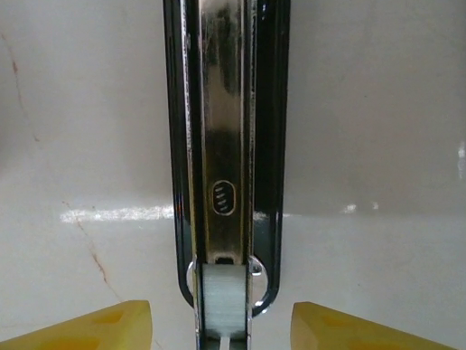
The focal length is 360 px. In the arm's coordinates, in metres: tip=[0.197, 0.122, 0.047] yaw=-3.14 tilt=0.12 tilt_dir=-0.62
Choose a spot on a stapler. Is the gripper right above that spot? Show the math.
Stapler: pixel (225, 19)
Going straight down, the gripper lands at: (223, 304)
Error right in the image ≈ 0.000 m
Error up in the image ≈ 0.072 m
Image right, in the arm's axes = (cos(yaw), sin(yaw)) = (cos(-3.14), sin(-3.14)) = (-1.000, -0.002)
Image up, in the arm's axes = (-sin(yaw), cos(yaw)) = (0.002, -1.000)
Move = error right * image right + error up * image up = 0.000 * (-1.000, -0.002) + 0.072 * (0.002, -1.000) = (0.000, -0.072) m
New position = tip + move = (0.197, 0.122) + (0.000, -0.072) = (0.197, 0.050) m
Distance to move = sqrt(0.000^2 + (-0.072)^2) = 0.072 m
Lined up (within 0.02 m)? 0.072 >= 0.02, so no
